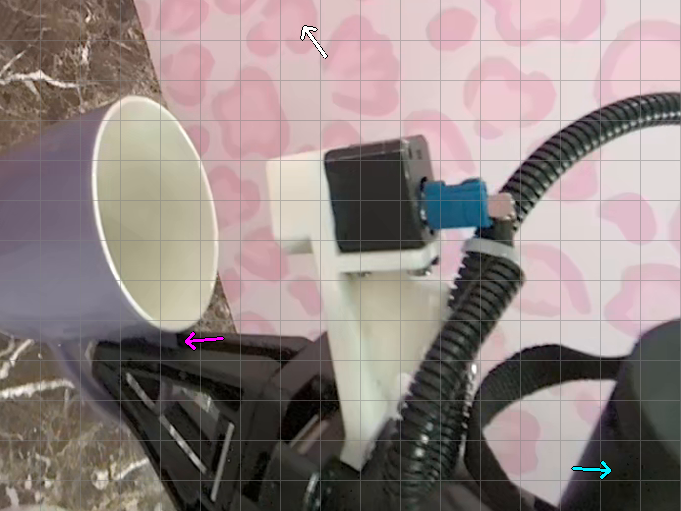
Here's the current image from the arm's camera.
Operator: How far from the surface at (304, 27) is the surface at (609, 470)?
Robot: Roughly 0.540 metres.
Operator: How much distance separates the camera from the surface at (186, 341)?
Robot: I'd estimate 0.274 metres.
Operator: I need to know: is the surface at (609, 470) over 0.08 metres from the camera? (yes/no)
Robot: Yes.
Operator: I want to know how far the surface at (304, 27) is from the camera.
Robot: It's about 0.664 metres away.
